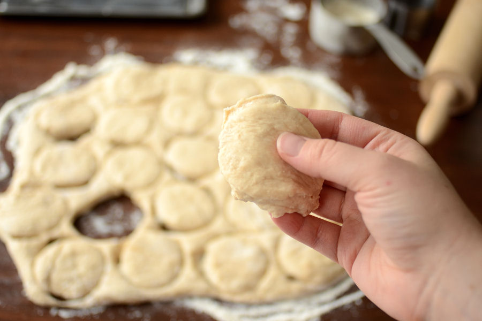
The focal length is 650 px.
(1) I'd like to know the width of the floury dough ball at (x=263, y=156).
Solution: approximately 6.2 cm
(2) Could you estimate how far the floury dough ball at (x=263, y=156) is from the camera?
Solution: approximately 37.9 cm
